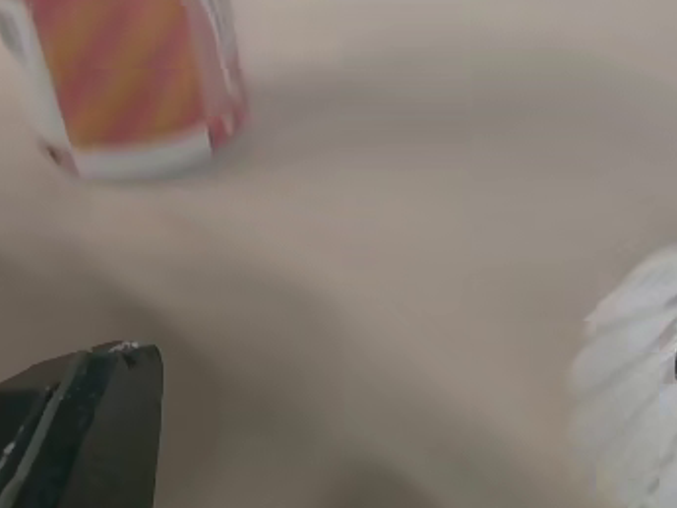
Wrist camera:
Say the depth of the spot at (587, 392). Use centimeters.
~14.7 centimeters.

Is it the spot at (650, 337) or the spot at (636, 471) that's farther from the camera?
The spot at (650, 337).

Could you estimate how far the spot at (638, 392) is from the camera (centimeters)?
~14.6 centimeters.

